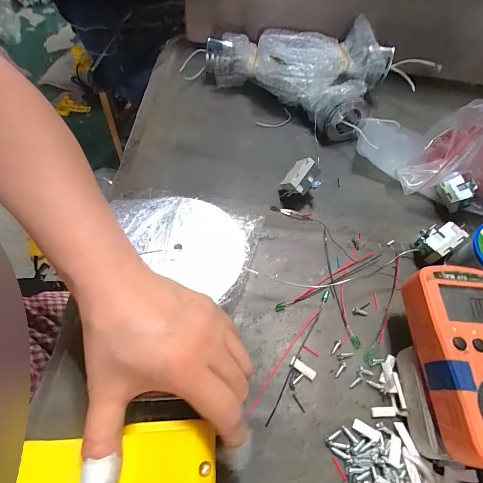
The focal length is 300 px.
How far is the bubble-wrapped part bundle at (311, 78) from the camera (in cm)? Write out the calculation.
Opposite edges: (206, 67), (391, 67)
True size ≈ 26.5 cm
Size in pixels = 391 − 206 = 185 px
Distance from the camera = focal length × true size ÷ size in pixels = 300 × 26.5 ÷ 185 = 43.0 cm
